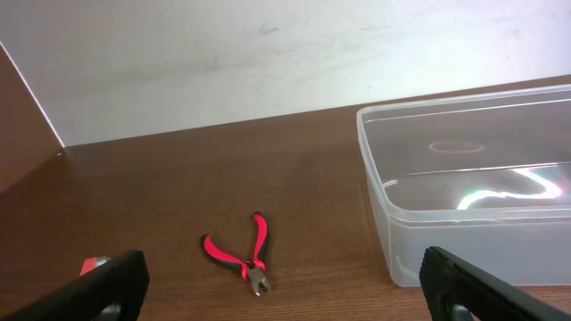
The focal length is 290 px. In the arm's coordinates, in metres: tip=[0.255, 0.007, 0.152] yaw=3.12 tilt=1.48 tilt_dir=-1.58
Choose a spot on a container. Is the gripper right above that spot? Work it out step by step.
Container: pixel (467, 155)
Going straight down, the gripper lands: below the image
Gap right in the image ≈ 0.210 m
Gap up in the image ≈ 0.250 m
Image right, in the arm's axes = (cos(yaw), sin(yaw)) = (cos(3.12), sin(3.12)) = (-1.000, 0.022)
Image up, in the arm's axes = (-sin(yaw), cos(yaw)) = (-0.022, -1.000)
Move = gap right × image right + gap up × image up = 0.210 × (-1.000, 0.022) + 0.250 × (-0.022, -1.000) = (-0.215, -0.245) m
Target = tip + move = (0.255, 0.007) + (-0.215, -0.245) = (0.040, -0.238) m
Distance to move = √((-0.215)² + (-0.245)²) = 0.326 m
Lined up (within 0.02 m)? 0.326 ≥ 0.02, so no
